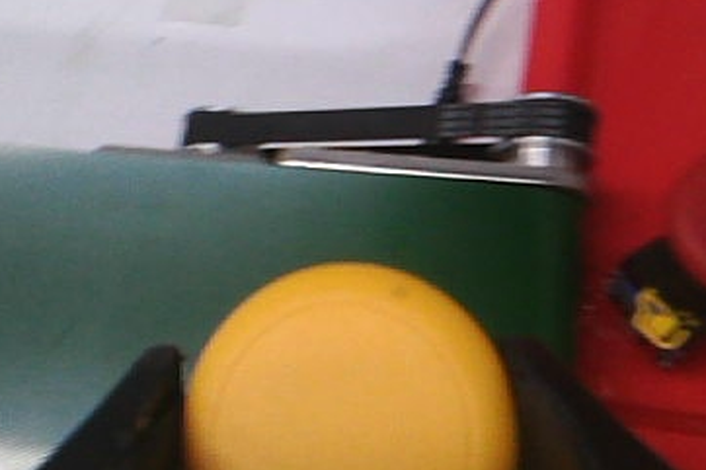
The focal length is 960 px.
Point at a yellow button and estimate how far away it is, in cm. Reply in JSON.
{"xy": [353, 420], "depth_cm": 10.3}
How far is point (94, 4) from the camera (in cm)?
35.8
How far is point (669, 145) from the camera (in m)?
0.317
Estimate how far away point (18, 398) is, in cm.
22.7
